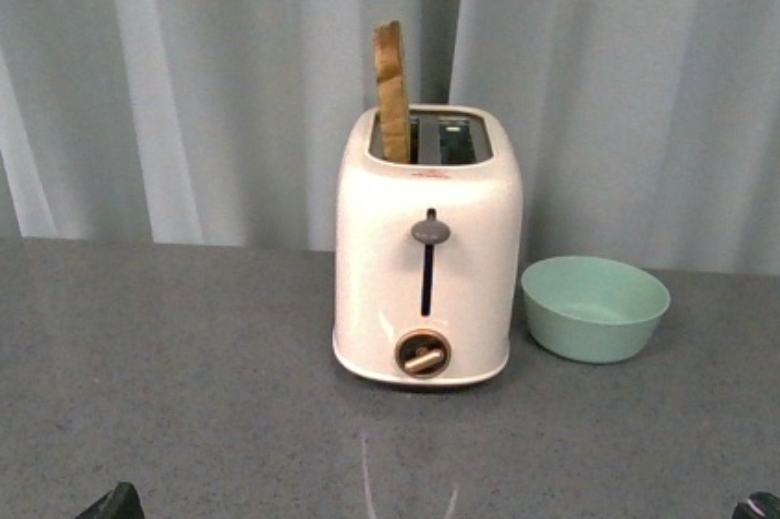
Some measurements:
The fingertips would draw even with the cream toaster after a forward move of 0.36 m.
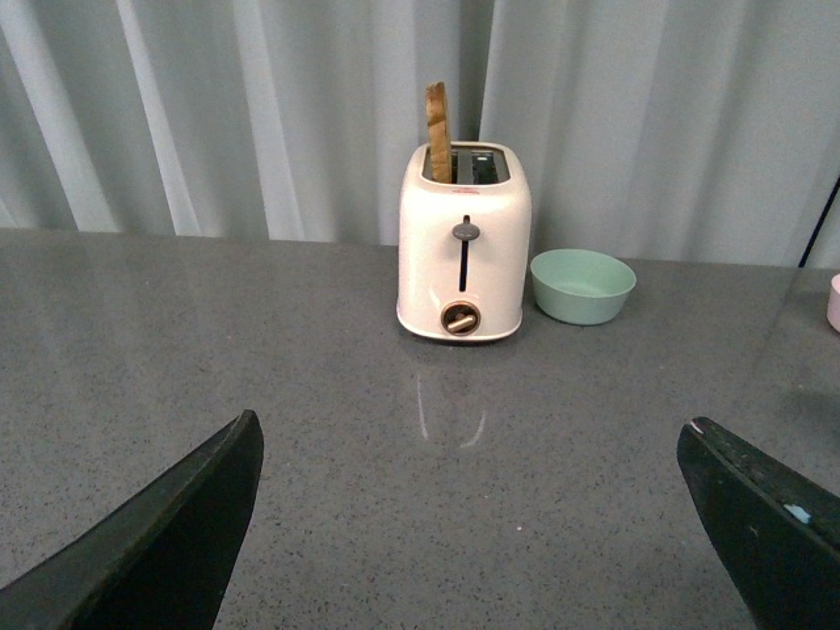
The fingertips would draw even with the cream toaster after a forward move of 0.36 m.
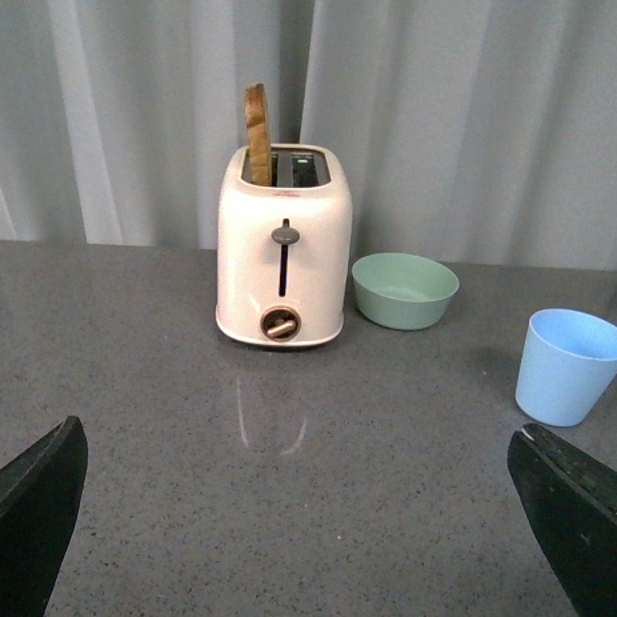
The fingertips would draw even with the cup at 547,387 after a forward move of 0.29 m.
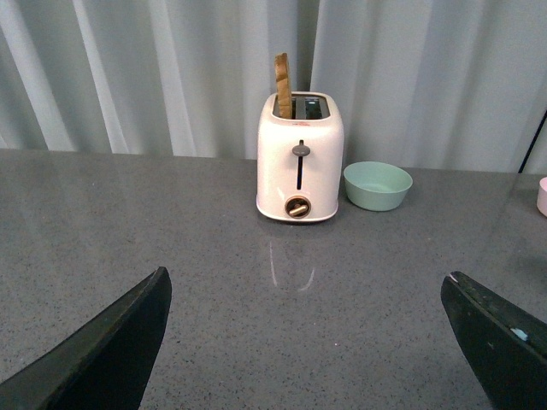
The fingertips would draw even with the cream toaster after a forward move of 0.35 m.
